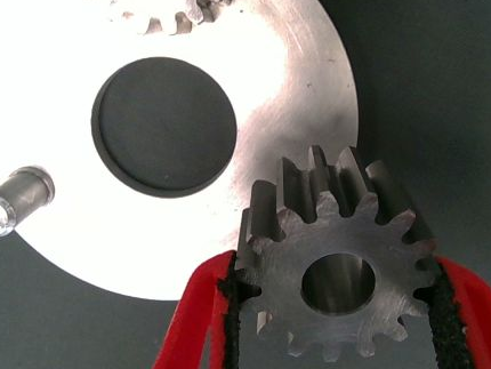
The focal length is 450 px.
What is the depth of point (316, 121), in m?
0.154
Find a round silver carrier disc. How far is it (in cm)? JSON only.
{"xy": [46, 47], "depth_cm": 14.1}
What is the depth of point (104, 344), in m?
0.181
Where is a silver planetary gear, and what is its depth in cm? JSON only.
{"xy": [335, 250], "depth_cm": 8.7}
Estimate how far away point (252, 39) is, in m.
0.144
